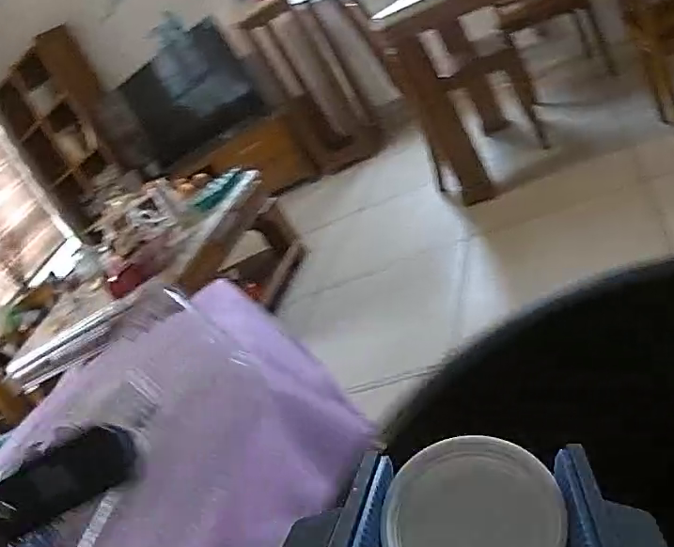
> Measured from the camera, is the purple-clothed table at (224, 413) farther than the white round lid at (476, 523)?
Yep.
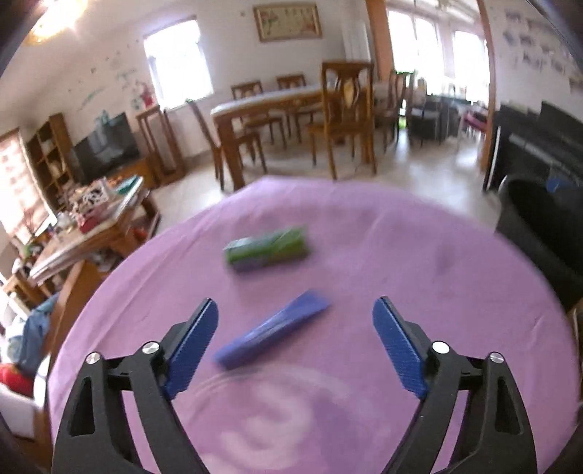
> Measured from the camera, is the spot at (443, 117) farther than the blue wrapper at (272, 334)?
Yep.
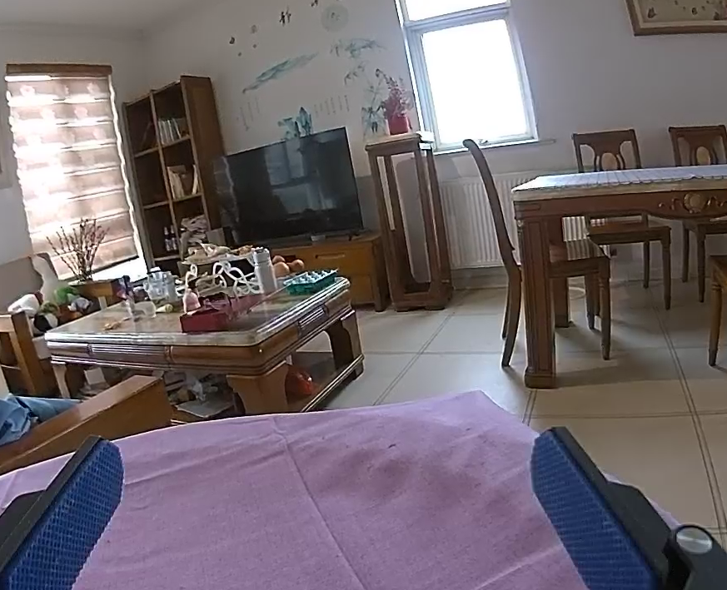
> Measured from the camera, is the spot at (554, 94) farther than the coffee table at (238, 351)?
Yep.
